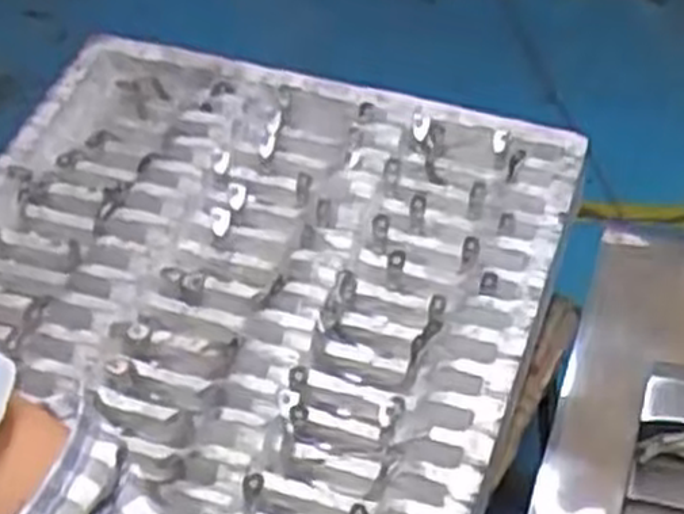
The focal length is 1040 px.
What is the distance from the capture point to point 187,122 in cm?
107.7

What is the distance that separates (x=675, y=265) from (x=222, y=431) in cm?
39.5

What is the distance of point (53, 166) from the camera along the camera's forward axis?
1056 millimetres

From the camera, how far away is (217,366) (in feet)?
2.96

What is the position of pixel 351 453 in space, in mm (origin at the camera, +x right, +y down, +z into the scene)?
(8, 164, 858)

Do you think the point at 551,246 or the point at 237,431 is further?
the point at 551,246

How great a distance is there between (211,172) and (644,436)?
0.62m

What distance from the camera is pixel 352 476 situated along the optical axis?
84.4 centimetres

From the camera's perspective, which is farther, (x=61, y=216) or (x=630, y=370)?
(x=61, y=216)

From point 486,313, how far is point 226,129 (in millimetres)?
338

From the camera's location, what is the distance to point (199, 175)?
1.03 m

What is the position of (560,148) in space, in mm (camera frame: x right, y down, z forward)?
(210, -104, 991)

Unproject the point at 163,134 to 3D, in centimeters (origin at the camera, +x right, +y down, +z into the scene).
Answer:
(-17.6, -12.0, 108.0)

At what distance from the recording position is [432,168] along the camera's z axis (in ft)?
3.40

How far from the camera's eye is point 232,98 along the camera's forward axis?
1076 mm

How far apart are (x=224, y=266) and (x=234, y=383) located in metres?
0.14

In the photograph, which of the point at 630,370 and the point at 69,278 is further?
the point at 69,278

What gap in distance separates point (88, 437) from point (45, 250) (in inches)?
26.86

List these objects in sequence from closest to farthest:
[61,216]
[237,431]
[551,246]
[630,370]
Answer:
[630,370] < [237,431] < [551,246] < [61,216]

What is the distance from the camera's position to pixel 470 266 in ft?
3.07

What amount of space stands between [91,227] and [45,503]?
70.1 centimetres

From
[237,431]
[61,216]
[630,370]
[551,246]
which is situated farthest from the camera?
[61,216]

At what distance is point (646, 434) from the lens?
1.617ft
